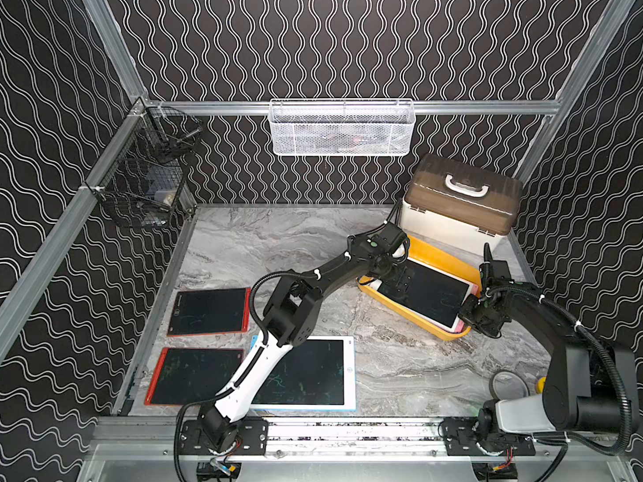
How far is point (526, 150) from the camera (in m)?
1.07
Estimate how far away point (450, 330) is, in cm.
88.7
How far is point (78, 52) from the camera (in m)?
0.71
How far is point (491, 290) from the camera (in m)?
0.68
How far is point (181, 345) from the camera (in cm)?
90.2
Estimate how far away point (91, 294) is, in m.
0.75
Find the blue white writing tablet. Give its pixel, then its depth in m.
(320, 373), 0.855 m
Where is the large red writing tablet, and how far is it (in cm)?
(181, 375), 85.2 cm
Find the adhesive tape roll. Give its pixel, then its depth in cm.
(504, 384), 83.5 cm
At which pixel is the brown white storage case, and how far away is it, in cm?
(461, 206), 99.2 cm
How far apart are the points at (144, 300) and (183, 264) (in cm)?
15.5
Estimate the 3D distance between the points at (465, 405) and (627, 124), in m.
0.75
